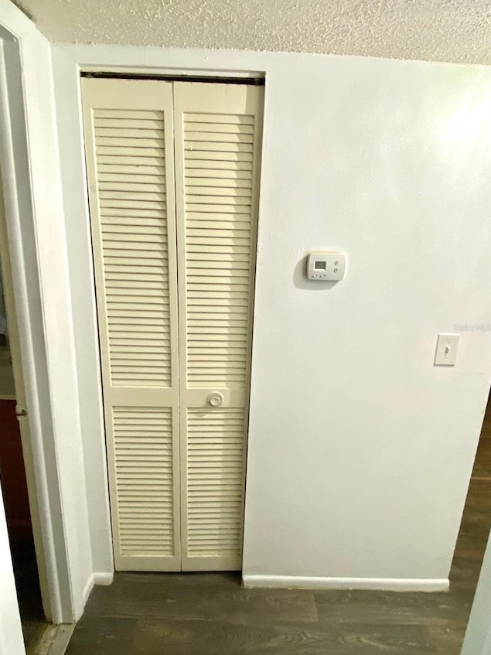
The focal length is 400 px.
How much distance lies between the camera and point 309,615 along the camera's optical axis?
1496 millimetres

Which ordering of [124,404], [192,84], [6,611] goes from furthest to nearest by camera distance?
[124,404], [192,84], [6,611]

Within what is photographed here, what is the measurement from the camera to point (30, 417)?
47.6 inches

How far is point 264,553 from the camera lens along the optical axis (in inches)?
62.0

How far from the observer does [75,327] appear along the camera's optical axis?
1.34 m

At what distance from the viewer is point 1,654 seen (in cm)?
69

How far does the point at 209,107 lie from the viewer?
120 centimetres

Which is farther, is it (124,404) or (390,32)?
(124,404)

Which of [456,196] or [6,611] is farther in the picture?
[456,196]

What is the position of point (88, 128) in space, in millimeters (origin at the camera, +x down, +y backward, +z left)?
(-591, -1201, 467)

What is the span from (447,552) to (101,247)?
5.65ft

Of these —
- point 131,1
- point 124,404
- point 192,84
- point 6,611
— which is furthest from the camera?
point 124,404

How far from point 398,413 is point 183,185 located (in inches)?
42.1

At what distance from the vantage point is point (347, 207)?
126 centimetres

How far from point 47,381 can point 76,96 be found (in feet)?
2.74

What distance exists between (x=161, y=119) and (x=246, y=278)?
0.54m

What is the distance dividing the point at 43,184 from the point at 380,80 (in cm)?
101

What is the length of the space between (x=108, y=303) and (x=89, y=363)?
0.72 ft

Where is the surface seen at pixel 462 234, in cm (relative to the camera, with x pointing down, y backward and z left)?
(-30, -130, -70)

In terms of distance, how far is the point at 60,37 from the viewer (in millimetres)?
1110

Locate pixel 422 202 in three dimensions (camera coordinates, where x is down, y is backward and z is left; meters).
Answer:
(-0.39, -1.27, -0.56)

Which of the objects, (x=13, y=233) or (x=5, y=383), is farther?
(x=5, y=383)

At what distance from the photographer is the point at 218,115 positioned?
1215 mm
